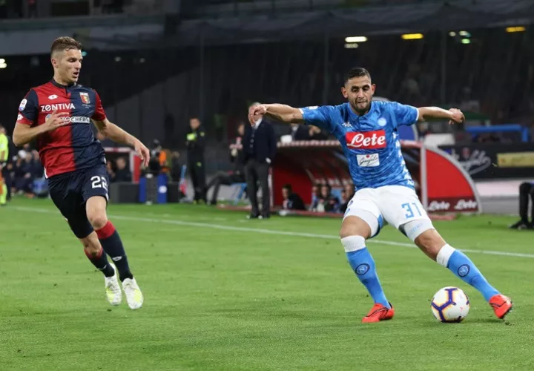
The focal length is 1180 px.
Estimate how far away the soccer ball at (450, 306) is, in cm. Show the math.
Edge pixels: (430, 304), (470, 304)
True size ≈ 29.2 cm
Size in the image = 470 - 430 = 40 px
Distance = focal length × true size / size in the image = 1180 × 29.2 / 40 = 861.4 cm
